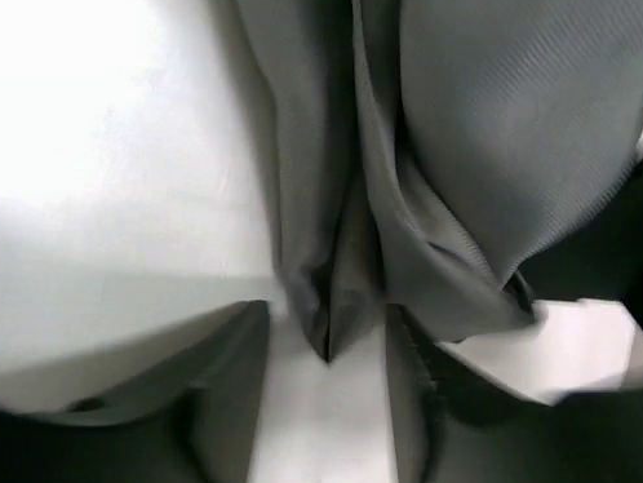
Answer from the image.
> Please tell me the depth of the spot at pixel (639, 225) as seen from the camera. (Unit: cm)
about 13.8cm
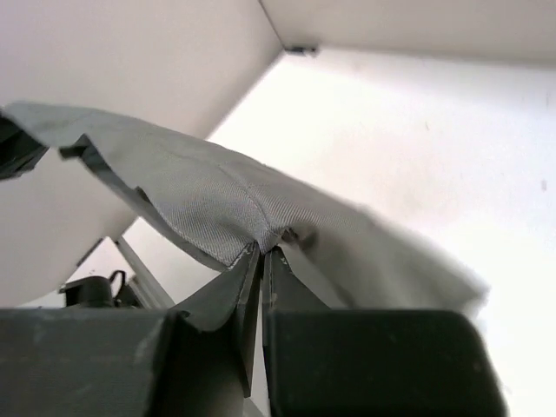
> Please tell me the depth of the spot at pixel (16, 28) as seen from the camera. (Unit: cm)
about 62.6cm
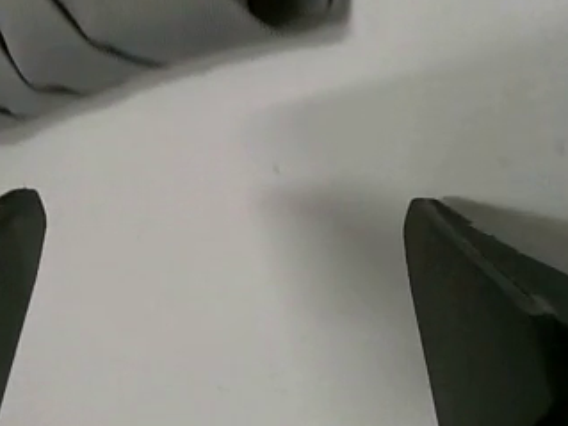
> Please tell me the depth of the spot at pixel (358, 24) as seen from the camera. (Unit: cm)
about 15.5cm
